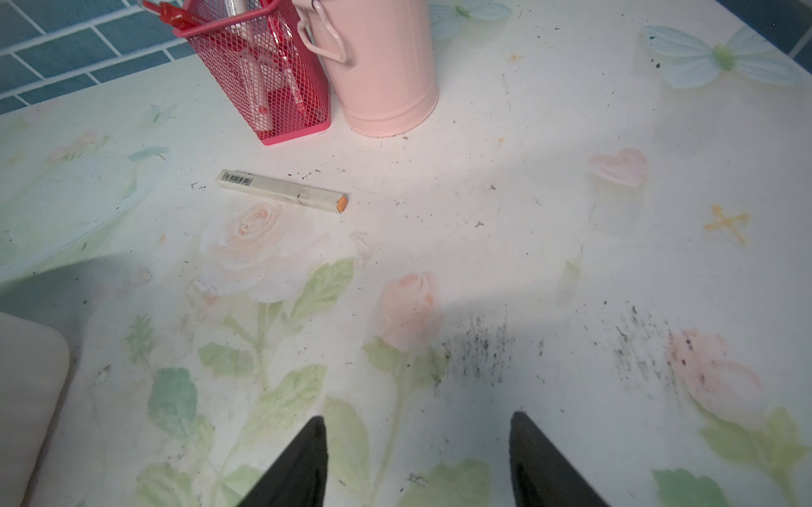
[request] Give the along-axis distance from the fingertip plane to the white marker. Use meters.
[reply] 0.177 metres
[request] The white marker is on the left or the right of the end effector?
[reply] left
[request] To center the gripper's aim on the white marker, which vertical direction in the camera picture?
[reply] up
